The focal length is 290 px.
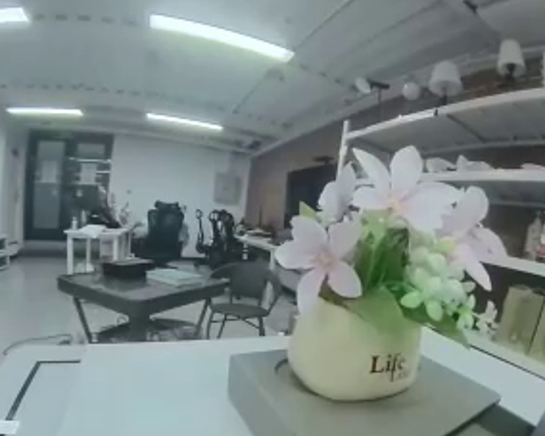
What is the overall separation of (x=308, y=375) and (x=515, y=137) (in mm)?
2294

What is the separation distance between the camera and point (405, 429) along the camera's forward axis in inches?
6.45

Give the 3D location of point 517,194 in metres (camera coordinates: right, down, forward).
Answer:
(1.472, -0.232, 1.491)

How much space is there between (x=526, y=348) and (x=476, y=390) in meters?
1.27

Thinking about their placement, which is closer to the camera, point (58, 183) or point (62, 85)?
point (62, 85)

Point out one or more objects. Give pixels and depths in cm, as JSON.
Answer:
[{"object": "flower pot", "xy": [365, 352], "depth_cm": 19.8}]

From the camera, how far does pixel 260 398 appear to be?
20.2 centimetres

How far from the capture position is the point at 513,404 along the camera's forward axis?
278 millimetres

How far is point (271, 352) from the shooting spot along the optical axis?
28.4 cm

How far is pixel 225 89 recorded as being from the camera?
4.38m

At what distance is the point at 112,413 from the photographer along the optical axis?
21.1 cm

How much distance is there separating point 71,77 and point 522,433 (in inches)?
210.78

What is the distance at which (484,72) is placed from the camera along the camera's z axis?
2.14 m

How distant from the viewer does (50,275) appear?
12.407 feet

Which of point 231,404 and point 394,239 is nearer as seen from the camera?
point 394,239

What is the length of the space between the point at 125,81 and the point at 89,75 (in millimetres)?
525

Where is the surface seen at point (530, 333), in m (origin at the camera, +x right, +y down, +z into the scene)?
(1.191, 0.448, 0.972)

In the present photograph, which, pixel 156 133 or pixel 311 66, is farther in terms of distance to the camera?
pixel 156 133
